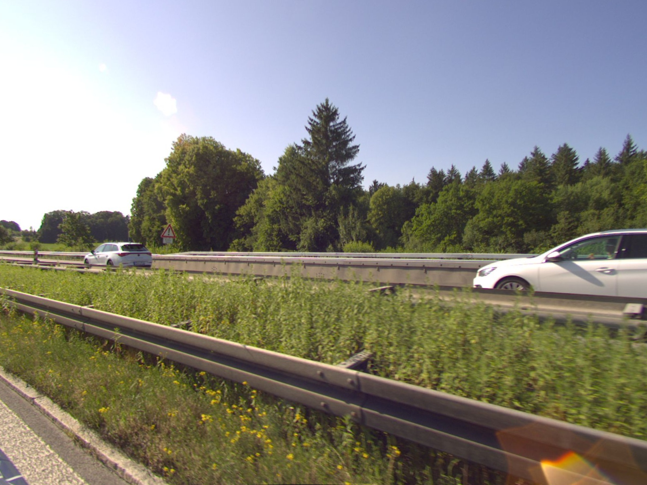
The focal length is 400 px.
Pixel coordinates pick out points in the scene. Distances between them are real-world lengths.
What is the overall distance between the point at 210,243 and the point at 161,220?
16227 millimetres

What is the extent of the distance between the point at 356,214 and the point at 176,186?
39.2m

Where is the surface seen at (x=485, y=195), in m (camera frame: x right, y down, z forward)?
(29.94, -8.59, 76.55)

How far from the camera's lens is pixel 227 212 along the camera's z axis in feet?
197

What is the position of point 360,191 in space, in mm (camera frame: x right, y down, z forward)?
(3451, -4649, 38161)

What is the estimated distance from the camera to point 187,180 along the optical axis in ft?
208

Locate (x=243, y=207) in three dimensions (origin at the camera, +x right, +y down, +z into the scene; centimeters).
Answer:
(-1123, -472, 5580)

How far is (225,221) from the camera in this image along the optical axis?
197 feet

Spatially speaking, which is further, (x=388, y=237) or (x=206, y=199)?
(x=206, y=199)

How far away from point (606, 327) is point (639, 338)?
1.08ft

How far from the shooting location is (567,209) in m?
73.3

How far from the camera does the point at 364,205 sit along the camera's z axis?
38.7 metres

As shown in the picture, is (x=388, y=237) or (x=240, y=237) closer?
(x=388, y=237)

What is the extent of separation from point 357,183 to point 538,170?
5651cm

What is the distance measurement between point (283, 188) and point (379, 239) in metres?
16.9

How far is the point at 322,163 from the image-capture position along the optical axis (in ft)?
129

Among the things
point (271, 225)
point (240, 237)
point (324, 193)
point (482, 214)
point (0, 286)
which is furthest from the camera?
point (482, 214)

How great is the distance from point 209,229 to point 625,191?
7000 cm

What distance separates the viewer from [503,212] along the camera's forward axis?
73.2 metres

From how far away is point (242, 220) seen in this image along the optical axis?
57.7 meters

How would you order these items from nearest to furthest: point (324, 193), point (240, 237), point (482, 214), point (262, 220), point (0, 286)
point (0, 286) < point (324, 193) < point (262, 220) < point (240, 237) < point (482, 214)

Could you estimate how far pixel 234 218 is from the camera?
2232 inches

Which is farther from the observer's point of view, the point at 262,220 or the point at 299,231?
the point at 262,220
